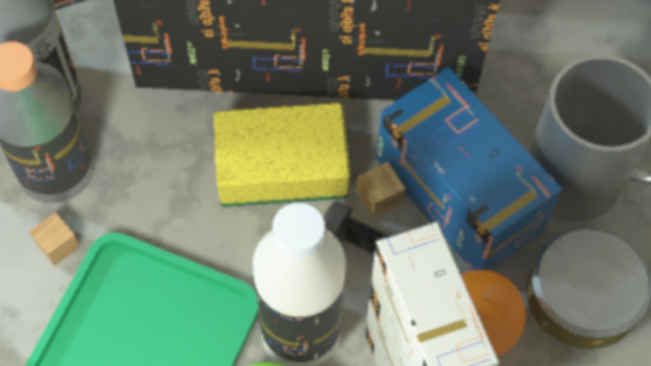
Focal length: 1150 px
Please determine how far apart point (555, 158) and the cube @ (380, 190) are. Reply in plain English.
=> Close to 13 cm.
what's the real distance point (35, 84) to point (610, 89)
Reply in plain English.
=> approx 41 cm
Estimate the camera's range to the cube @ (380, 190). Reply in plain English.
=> It's about 86 cm away.
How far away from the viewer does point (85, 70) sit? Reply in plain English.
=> It's about 94 cm away.
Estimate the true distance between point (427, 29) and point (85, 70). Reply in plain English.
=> Around 29 cm, point to point.
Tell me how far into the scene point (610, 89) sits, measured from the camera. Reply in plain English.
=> About 84 cm from the camera.
